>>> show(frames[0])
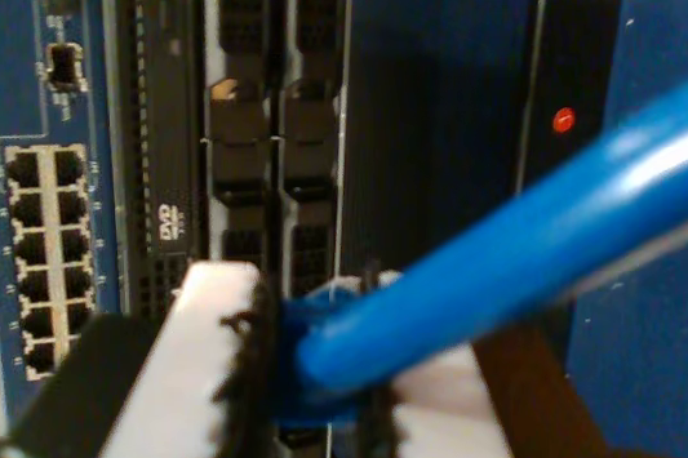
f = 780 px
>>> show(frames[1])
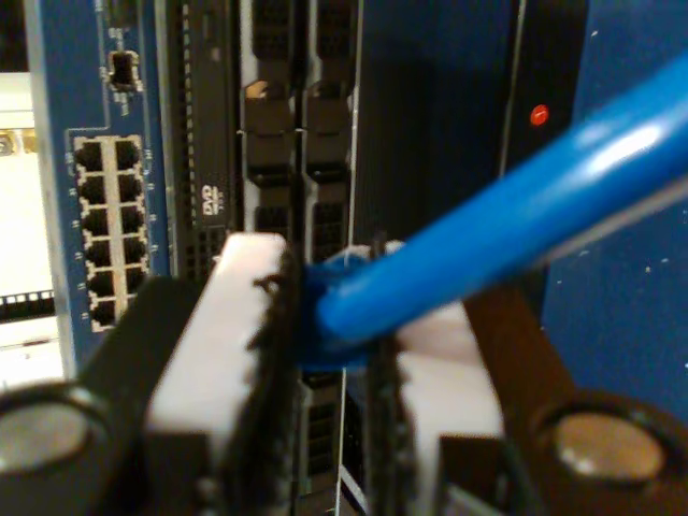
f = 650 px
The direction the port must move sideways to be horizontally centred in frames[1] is right.
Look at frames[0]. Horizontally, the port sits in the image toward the left.
